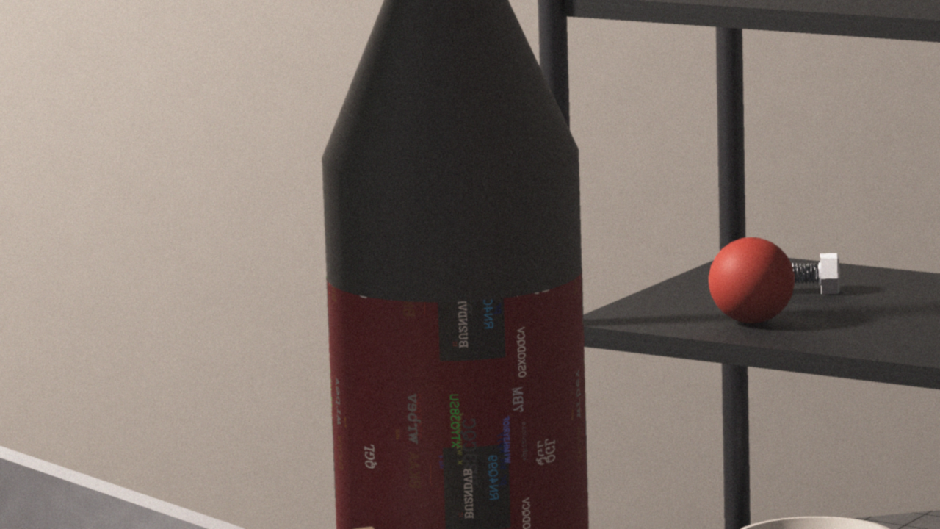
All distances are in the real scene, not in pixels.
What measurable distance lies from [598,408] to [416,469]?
3291 millimetres

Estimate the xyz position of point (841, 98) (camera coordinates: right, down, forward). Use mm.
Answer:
(416, -186, 4424)

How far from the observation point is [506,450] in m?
1.15

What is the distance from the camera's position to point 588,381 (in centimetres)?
442.8

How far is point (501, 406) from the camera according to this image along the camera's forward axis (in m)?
1.15

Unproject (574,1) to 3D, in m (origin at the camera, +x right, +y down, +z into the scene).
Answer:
(0.068, -0.171, 2.574)

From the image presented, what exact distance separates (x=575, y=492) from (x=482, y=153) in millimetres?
111

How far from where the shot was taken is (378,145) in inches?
44.83

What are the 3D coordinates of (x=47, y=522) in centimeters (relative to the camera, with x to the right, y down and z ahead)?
(-13.4, 8.2, 125.6)

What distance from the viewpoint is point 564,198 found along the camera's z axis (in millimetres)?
1151

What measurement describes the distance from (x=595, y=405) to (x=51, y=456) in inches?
24.09

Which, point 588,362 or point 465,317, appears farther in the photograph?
point 588,362

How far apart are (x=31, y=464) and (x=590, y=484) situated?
126.34 inches

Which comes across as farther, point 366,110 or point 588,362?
point 588,362

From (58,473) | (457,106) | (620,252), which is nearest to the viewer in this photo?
(457,106)

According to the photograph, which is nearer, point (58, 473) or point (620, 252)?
point (58, 473)

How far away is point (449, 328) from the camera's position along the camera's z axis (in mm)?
1140

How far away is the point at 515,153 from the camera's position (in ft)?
3.73

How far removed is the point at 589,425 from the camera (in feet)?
14.56

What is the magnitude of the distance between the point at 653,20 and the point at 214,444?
1.88 m

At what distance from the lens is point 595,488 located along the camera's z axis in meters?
4.46

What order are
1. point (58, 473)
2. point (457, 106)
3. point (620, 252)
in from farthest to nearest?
point (620, 252), point (58, 473), point (457, 106)
